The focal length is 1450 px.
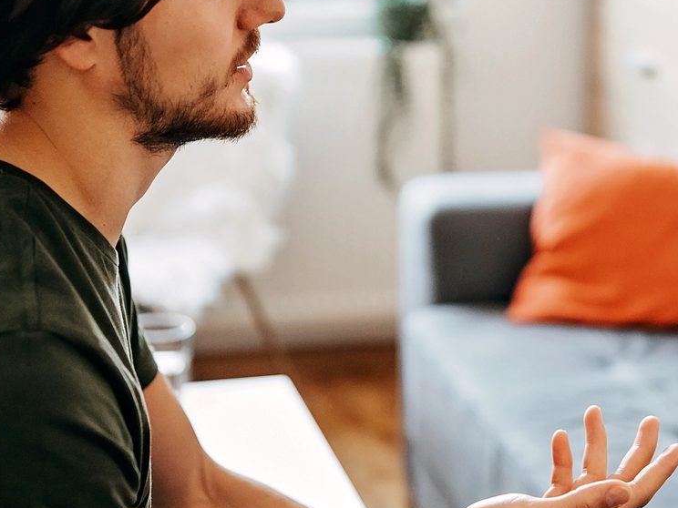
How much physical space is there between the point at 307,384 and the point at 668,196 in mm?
1210

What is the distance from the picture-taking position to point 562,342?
2521mm

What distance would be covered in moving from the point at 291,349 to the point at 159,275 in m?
0.81

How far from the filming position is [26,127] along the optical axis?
3.58ft

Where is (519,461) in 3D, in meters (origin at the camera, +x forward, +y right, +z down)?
(2.11, 0.26, 0.30)

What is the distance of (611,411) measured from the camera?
7.32ft

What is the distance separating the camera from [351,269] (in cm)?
363

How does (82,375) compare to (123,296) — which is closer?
(82,375)

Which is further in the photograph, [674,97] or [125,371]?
[674,97]

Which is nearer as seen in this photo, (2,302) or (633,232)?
(2,302)

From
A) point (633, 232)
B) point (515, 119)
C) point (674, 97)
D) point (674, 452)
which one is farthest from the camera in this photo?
point (515, 119)

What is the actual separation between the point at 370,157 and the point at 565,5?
0.63 m

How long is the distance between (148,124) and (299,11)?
2507 mm

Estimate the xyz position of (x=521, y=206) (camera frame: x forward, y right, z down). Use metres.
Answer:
(2.74, 0.35, -0.09)

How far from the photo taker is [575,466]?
2.25 meters

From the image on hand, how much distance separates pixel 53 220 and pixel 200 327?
256 cm

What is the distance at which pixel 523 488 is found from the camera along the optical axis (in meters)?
2.05

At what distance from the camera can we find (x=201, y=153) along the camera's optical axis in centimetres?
314

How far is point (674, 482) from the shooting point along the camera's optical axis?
6.58 feet

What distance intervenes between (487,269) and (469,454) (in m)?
0.52

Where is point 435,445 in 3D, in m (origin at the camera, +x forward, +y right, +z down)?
(2.52, 0.17, 0.33)

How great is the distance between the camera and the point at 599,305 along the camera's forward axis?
260cm

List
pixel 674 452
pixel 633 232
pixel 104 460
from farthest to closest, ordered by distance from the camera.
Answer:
pixel 633 232 > pixel 674 452 > pixel 104 460
